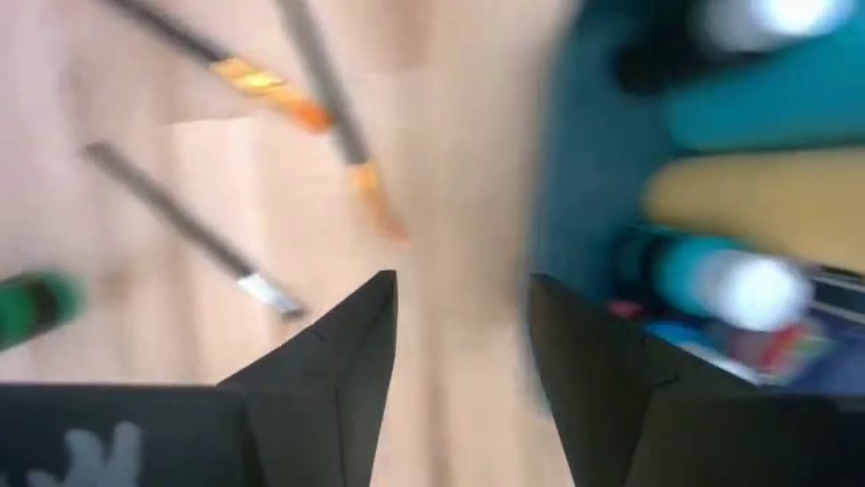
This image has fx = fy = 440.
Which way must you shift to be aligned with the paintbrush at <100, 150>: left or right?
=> The paintbrush at <100, 150>? left.
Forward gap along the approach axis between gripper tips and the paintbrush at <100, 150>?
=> 137 millimeters more.
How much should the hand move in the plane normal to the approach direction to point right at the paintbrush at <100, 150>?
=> Shift 186 millimeters left and 22 millimeters up.
